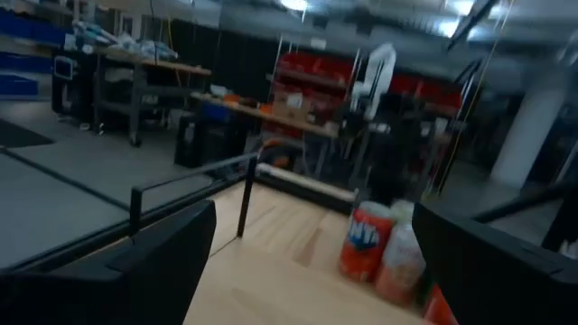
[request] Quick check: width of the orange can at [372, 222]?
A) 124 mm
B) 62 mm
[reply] B
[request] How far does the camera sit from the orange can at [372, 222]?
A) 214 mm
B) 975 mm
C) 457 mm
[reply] C
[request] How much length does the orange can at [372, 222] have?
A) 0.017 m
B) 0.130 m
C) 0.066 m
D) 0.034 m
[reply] B
